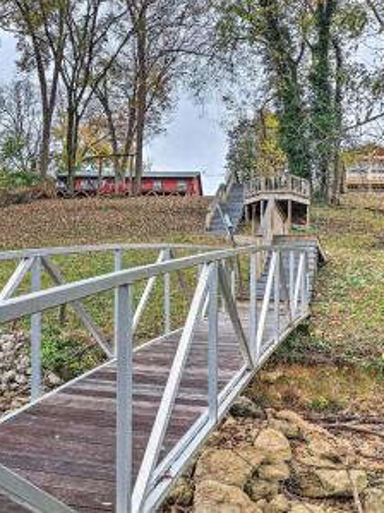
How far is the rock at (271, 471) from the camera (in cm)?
514.1
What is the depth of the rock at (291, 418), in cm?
654.7
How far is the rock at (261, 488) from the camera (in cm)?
494.1
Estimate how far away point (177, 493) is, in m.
4.641
